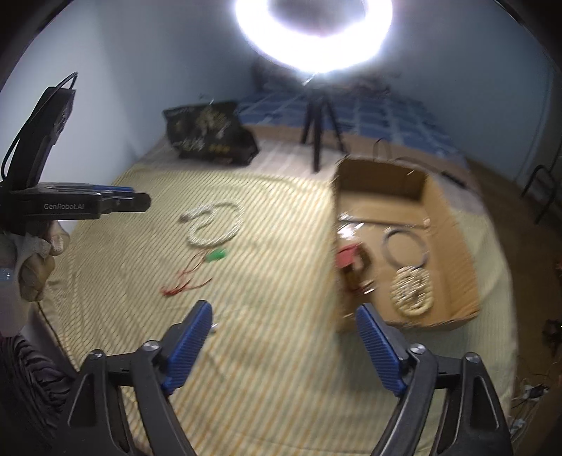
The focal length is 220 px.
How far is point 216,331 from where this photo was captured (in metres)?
0.226

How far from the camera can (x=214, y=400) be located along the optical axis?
176mm

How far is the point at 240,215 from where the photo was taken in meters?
0.334

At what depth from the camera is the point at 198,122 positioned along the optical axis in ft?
1.302

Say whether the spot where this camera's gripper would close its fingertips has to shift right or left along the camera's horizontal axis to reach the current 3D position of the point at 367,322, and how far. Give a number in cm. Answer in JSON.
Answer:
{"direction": "right", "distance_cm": 4.0}

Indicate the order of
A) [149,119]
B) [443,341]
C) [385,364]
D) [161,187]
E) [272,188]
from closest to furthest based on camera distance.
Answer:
[385,364]
[443,341]
[272,188]
[161,187]
[149,119]

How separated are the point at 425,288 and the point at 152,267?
1.260 ft

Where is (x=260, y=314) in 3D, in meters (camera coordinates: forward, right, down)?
(0.238, -0.026, 0.081)

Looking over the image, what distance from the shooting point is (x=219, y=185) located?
389mm

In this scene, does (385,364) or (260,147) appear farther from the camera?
(260,147)

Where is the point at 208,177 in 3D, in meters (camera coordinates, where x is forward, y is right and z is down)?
(0.413, -0.154, -0.136)

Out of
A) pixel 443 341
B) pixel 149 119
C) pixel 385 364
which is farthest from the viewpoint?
pixel 149 119

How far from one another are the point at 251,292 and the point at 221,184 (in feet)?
0.761

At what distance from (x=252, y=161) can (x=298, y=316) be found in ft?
1.157

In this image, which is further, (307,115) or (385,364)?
(307,115)

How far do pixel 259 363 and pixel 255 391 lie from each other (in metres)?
0.032

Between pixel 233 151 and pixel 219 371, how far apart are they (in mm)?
397

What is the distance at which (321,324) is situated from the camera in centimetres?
22.5

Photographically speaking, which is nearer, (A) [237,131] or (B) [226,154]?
(A) [237,131]

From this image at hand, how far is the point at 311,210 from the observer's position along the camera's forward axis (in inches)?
13.13

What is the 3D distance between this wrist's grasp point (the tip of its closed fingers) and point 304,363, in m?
0.114

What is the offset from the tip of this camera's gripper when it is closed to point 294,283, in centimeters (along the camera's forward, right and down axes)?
(12.9, 1.3, 1.1)

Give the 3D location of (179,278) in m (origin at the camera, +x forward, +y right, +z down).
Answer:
(0.272, -0.143, 0.048)

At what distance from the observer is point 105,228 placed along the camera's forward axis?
35.0cm

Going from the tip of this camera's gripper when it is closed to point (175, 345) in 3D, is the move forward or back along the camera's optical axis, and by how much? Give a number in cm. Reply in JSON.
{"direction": "back", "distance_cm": 5.7}

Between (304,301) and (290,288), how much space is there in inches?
0.93

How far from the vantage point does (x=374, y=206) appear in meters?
0.324
